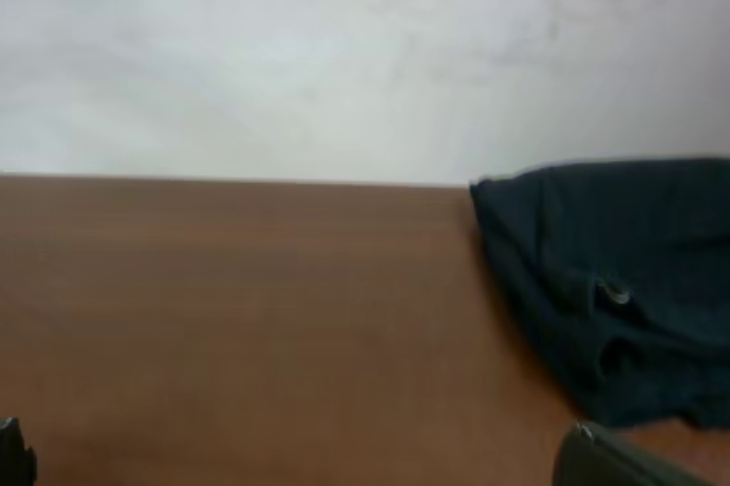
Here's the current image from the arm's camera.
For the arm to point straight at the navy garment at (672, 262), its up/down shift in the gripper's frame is 106mm down.
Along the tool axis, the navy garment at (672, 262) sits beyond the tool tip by 282mm.
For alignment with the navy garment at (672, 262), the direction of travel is right.
